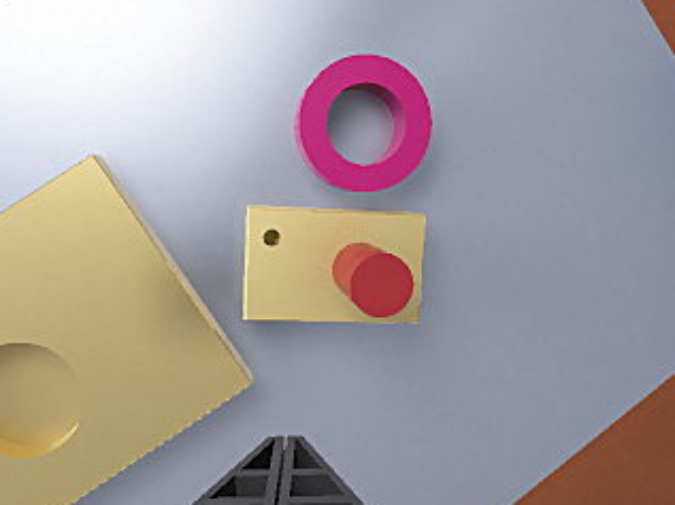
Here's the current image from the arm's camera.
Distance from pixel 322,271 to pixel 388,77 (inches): 3.2
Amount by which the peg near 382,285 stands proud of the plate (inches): 1.5
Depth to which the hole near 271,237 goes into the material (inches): 0.5
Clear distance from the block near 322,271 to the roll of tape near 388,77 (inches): 0.3
